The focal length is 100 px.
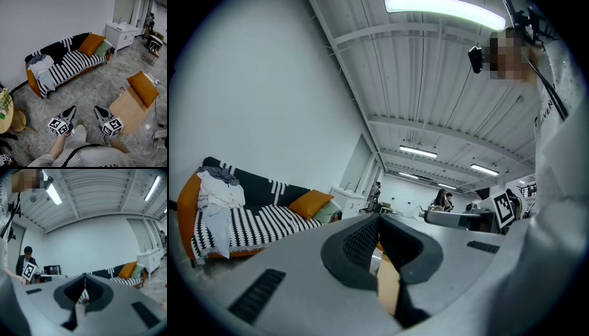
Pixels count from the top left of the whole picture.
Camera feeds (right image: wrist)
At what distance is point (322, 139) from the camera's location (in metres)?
1.568

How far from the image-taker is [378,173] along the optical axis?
5.137 metres

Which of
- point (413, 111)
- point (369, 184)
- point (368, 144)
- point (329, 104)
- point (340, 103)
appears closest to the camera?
point (329, 104)

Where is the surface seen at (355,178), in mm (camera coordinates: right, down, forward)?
(-795, 451, 3521)

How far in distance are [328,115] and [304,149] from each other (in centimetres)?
72.9

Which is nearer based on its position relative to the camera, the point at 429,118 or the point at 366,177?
the point at 429,118

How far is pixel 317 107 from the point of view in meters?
1.279

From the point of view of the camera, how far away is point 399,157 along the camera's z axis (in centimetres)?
445.7

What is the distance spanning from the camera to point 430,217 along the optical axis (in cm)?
18.0

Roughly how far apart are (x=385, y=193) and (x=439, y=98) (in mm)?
4834

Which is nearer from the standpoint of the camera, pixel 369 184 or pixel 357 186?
pixel 357 186

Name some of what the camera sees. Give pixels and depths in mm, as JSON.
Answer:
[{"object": "sofa cushion", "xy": [310, 203], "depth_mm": 1049}]

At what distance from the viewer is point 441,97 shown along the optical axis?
1.413 metres

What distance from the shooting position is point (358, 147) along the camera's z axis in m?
3.200

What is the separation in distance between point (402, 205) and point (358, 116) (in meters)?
4.677

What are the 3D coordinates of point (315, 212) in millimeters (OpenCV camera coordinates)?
(-786, 592, 1069)

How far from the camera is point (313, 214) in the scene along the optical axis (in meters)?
1.023

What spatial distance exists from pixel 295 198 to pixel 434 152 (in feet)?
12.635
